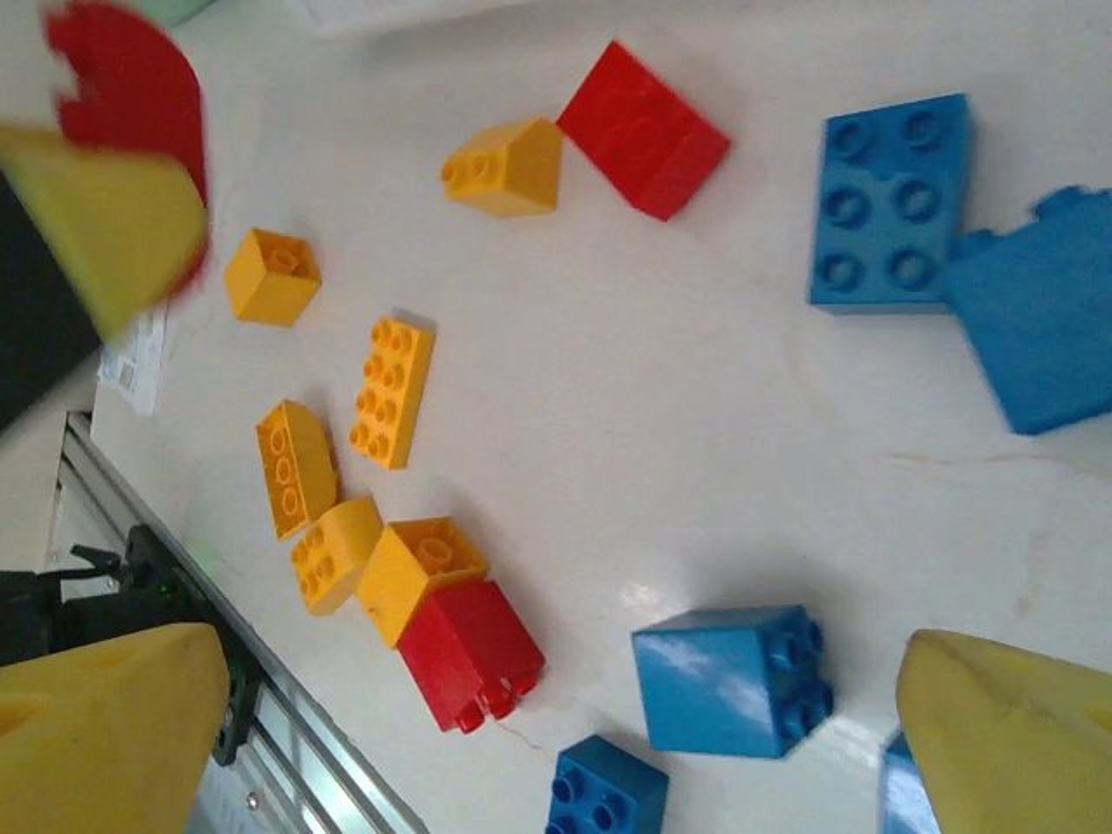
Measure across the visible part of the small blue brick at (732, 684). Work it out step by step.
Physical size ≈ 4.8 cm
Opposite edges: (642, 690), (823, 679)
Size in pixels = √((823 - 642)² + (690 - 679)²) = 181 px
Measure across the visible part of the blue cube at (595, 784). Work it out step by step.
Physical size ≈ 3.6 cm
Opposite edges: (553, 784), (668, 784)
Size in pixels = 668 - 553 = 115 px
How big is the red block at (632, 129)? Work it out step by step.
Physical size ≈ 5.1 cm
Opposite edges: (581, 85), (698, 186)
Size in pixels = √((698 - 581)² + (186 - 85)²) = 155 px
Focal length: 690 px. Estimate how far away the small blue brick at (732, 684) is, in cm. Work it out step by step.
Distance = focal length × physical size / size in pixels = 690 × 4.8 / 181 = 18.3 cm
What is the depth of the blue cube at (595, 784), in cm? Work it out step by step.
Distance = focal length × physical size / size in pixels = 690 × 3.6 / 115 = 21.6 cm
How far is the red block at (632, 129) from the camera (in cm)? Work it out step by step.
Distance = focal length × physical size / size in pixels = 690 × 5.1 / 155 = 22.7 cm
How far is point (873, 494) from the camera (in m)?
0.18
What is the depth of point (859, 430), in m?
0.18
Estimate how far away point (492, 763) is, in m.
0.27
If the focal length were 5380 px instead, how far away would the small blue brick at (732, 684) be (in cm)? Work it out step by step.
Distance = focal length × physical size / size in pixels = 5380 × 4.8 / 181 = 142.7 cm
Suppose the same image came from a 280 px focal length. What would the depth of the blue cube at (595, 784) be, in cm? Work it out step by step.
Distance = focal length × physical size / size in pixels = 280 × 3.6 / 115 = 8.8 cm
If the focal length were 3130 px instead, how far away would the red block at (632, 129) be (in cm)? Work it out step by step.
Distance = focal length × physical size / size in pixels = 3130 × 5.1 / 155 = 103.0 cm
